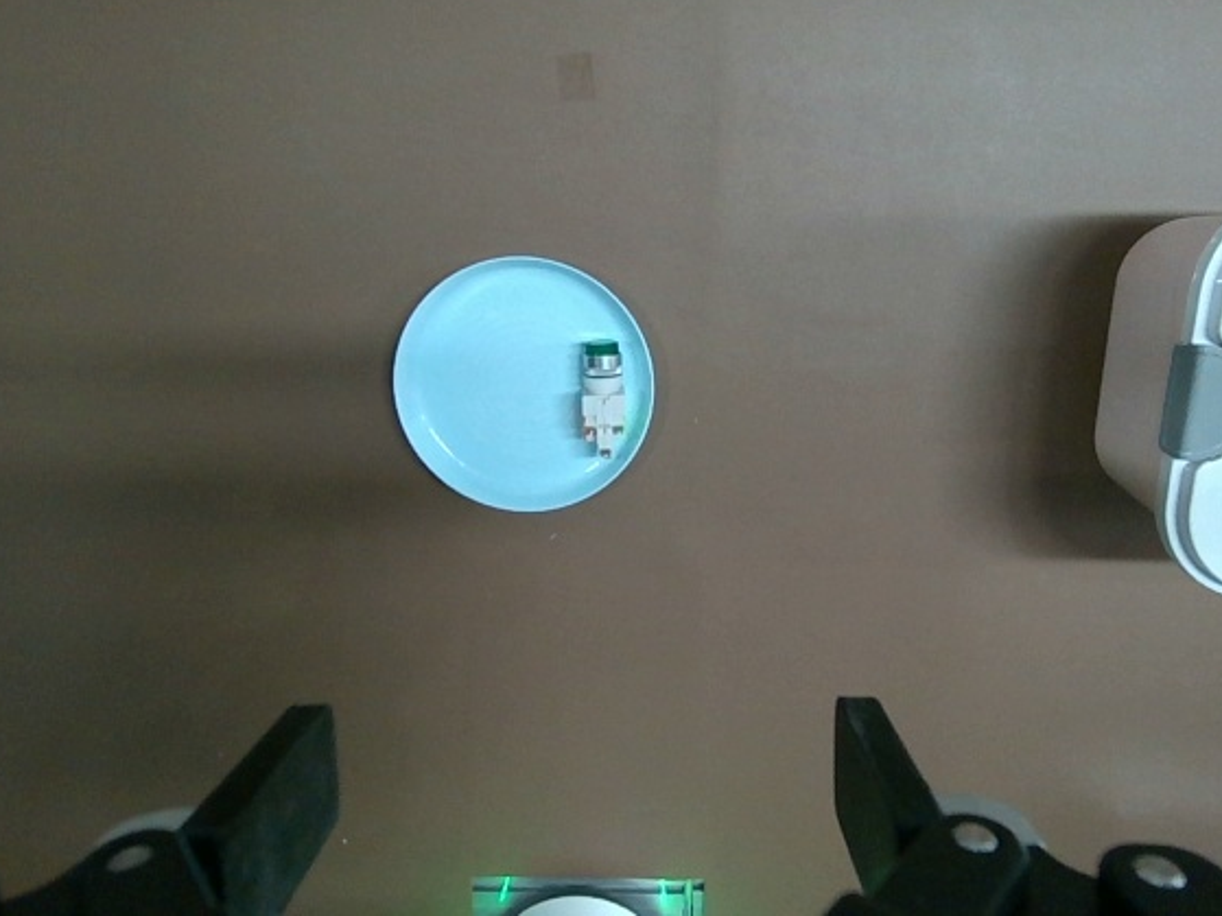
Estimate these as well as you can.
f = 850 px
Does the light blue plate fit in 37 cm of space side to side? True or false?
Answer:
True
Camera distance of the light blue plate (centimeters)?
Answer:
About 60.9 cm
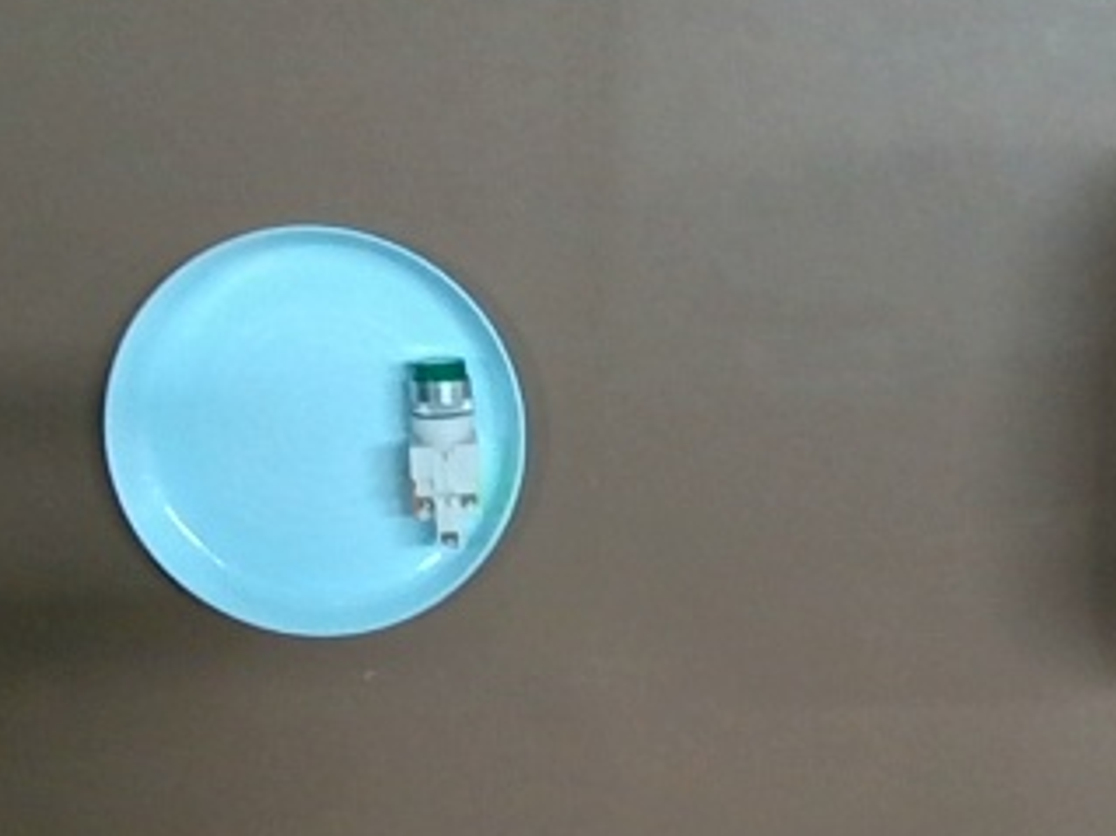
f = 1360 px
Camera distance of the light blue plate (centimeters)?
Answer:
About 60.4 cm
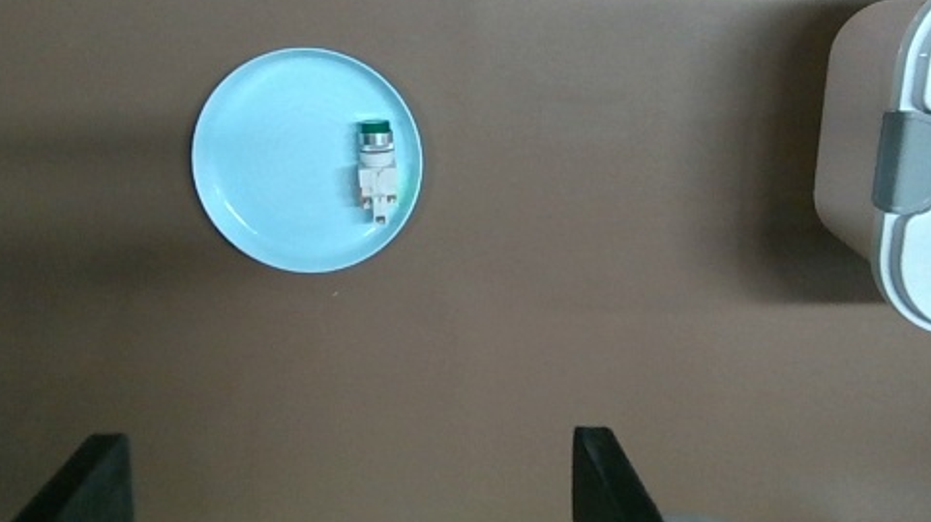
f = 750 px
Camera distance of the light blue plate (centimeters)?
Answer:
About 61.2 cm
